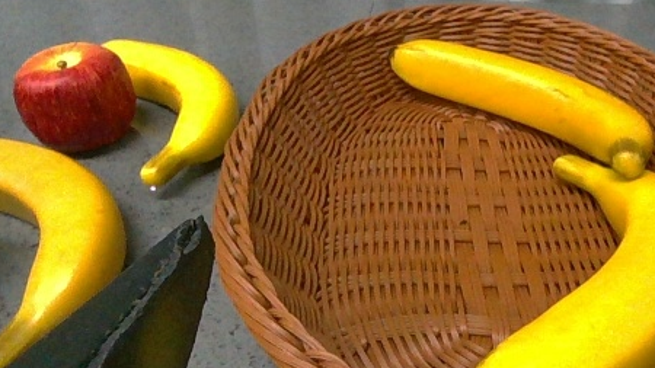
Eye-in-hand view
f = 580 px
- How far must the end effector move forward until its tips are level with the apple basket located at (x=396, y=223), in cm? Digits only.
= 16.2
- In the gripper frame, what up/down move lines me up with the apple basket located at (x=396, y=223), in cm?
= 14.5 down
